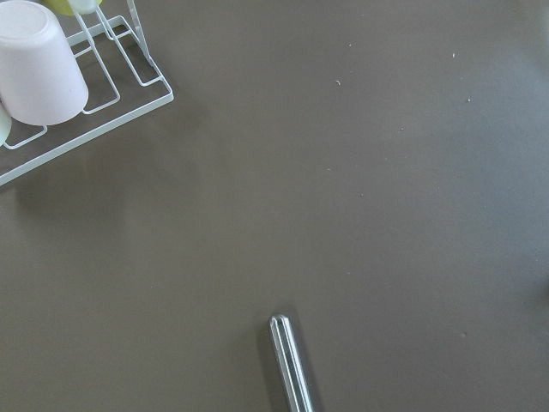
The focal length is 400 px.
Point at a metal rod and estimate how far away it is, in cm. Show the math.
Location: (294, 381)
Endpoints: (278, 367), (300, 361)
Size in the image = sqrt((300 - 278)^2 + (367 - 361)^2) = 23 px
Real size ≈ 2.2 cm
Distance from the camera = focal length * real size / size in the image = 400 * 2.2 / 23 = 38.3 cm
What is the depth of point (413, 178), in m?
0.486
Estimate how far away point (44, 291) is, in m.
0.400
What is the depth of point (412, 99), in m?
0.520
